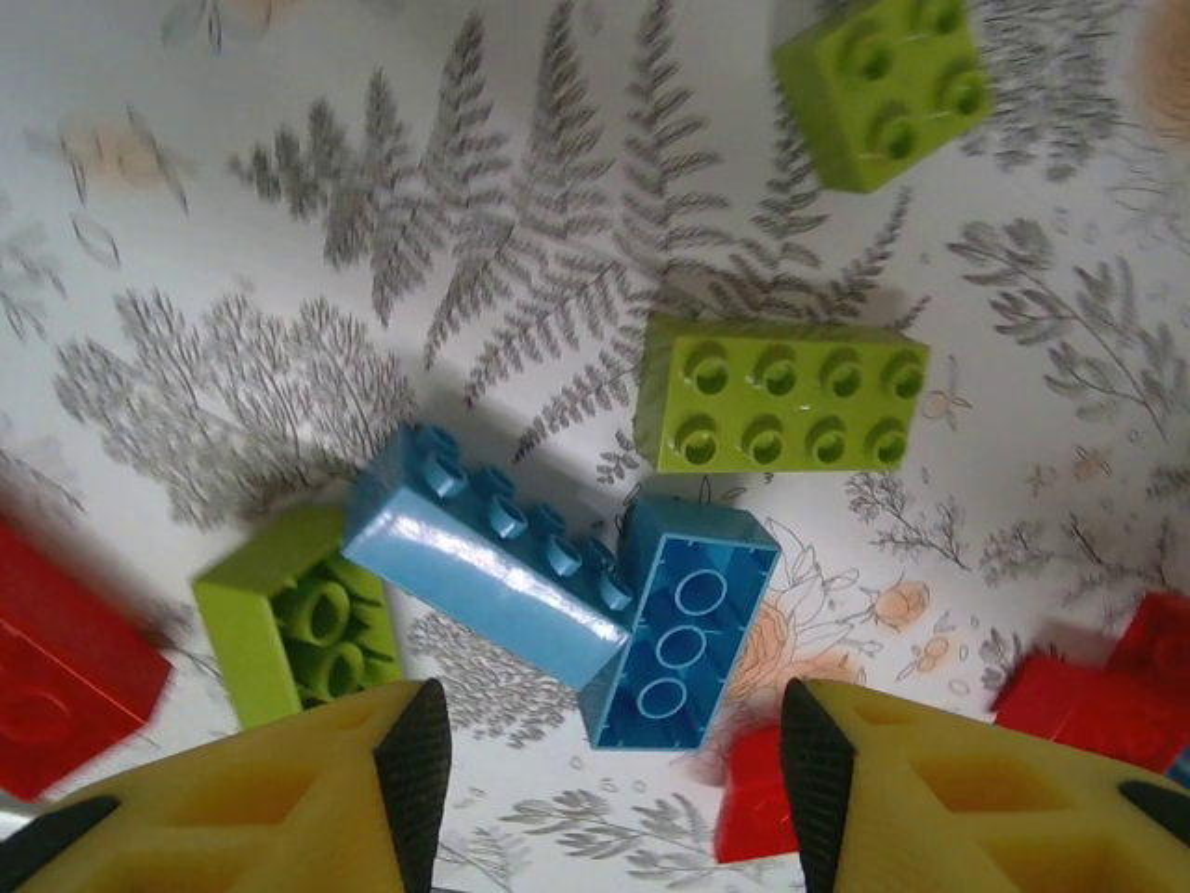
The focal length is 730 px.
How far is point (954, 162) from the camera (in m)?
0.170
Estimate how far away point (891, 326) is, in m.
0.183
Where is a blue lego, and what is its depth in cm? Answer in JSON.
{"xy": [439, 529], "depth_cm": 13.9}
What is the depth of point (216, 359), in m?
0.148
